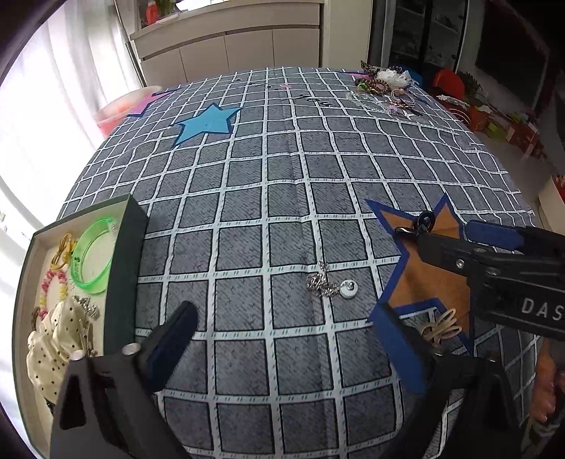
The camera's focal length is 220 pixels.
If I'm looking through this camera, how far away is the point at (350, 332) (m)? Leave out the unit.
=> 0.127
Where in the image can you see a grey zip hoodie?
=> No grey zip hoodie visible.
Let me check the distance from the tray located at (122, 268) to the point at (186, 313). Answer in m. Leave out the unit.
=> 0.083
